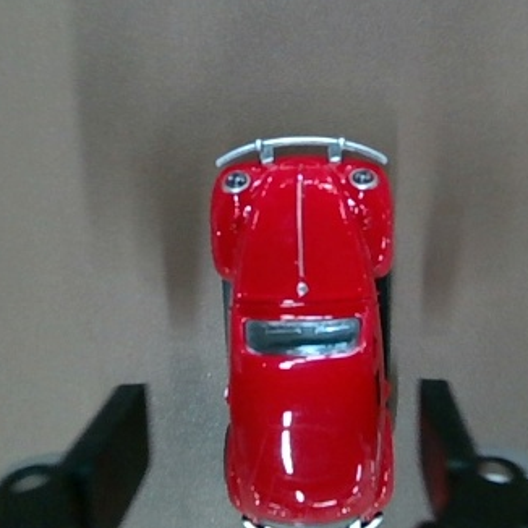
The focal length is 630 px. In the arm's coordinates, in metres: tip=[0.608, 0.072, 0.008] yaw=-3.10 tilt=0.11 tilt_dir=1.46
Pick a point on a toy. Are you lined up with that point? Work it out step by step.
Toy: at (303, 221)
Spot straight below the gripper: (284, 407)
Error right in the picture ≈ 0.007 m
Error up in the picture ≈ 0.055 m
Picture right, in the arm's axes = (cos(yaw), sin(yaw)) = (cos(-3.10), sin(-3.10)) = (-0.999, -0.042)
Picture up, in the arm's axes = (-sin(yaw), cos(yaw)) = (0.042, -0.999)
Move = error right × picture right + error up × picture up = 0.007 × (-0.999, -0.042) + 0.055 × (0.042, -0.999) = (-0.005, -0.055) m
Target = tip + move = (0.608, 0.072) + (-0.005, -0.055) = (0.603, 0.017) m
Distance to move = √((-0.005)² + (-0.055)²) = 0.055 m
Lined up (within 0.02 m)? 0.055 ≥ 0.02, so no
